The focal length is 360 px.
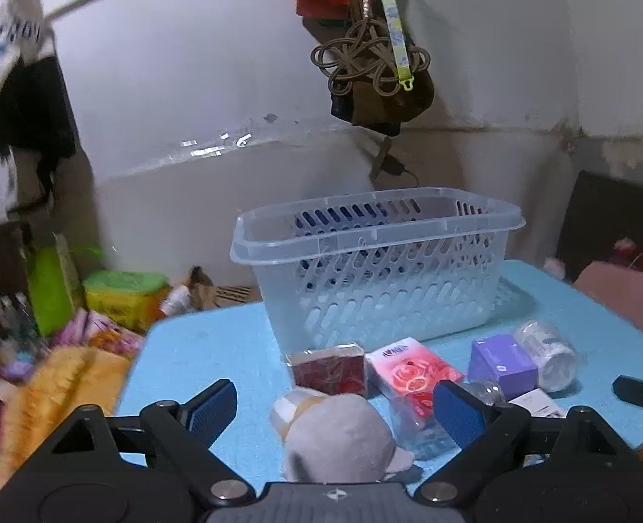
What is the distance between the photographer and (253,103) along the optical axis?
980mm

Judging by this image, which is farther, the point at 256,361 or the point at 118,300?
the point at 118,300

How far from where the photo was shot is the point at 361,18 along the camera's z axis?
735 millimetres

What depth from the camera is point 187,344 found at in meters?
0.387

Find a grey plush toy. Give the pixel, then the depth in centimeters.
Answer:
(338, 437), 17.2 centimeters

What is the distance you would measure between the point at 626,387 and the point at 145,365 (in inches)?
19.03

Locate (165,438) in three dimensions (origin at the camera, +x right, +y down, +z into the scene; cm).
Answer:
(-4.0, 4.3, 7.4)

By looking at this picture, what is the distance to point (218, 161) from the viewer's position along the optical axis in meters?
1.015

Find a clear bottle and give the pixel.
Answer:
[417,430]

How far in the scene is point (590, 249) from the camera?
992 millimetres

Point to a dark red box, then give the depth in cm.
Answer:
(329, 371), 25.3 cm

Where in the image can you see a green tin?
(124, 294)

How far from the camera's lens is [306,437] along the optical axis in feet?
0.580

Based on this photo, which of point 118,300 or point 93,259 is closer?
point 118,300

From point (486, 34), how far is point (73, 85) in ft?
4.576

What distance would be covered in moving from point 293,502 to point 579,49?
5.331 feet

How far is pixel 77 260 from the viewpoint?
1.010m

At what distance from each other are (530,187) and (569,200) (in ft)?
0.730

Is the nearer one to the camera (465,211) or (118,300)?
(465,211)

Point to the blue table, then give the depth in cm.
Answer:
[219, 347], 37.6 cm

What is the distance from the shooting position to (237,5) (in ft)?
2.854

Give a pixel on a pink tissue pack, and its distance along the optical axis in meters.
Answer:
(410, 371), 0.257 meters

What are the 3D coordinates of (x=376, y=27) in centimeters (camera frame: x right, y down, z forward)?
(12.9, -58.4, 73.2)
